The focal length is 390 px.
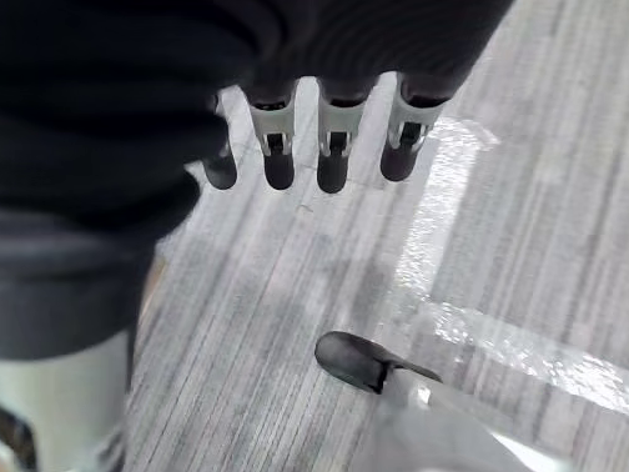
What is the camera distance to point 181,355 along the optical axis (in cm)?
63.2

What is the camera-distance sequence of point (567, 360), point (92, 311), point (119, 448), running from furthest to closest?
point (567, 360) → point (119, 448) → point (92, 311)

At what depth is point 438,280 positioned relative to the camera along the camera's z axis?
1.967ft

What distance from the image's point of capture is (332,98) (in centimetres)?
13.4

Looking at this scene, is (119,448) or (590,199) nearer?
(119,448)

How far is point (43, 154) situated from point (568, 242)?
665mm

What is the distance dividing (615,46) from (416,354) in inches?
21.12

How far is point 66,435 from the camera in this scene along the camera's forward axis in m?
0.10

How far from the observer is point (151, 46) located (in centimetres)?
4.8

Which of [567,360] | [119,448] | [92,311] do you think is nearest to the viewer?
[92,311]

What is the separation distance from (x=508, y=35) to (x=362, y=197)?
0.33 m

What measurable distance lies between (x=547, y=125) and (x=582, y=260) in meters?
0.20

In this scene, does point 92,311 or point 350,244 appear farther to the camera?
point 350,244

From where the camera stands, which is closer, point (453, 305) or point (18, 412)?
point (18, 412)

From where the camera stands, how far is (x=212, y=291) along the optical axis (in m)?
0.64

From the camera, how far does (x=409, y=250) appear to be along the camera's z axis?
0.61m

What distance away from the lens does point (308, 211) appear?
640 millimetres

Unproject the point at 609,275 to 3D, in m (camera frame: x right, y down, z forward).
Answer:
(0.396, 0.053, 0.577)

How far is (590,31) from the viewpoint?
0.63m

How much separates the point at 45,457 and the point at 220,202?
0.58 meters

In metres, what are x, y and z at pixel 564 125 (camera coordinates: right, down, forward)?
(0.361, -0.161, 0.613)

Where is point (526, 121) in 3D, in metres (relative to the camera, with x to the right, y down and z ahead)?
(0.311, -0.169, 0.620)

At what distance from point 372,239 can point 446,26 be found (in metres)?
0.54
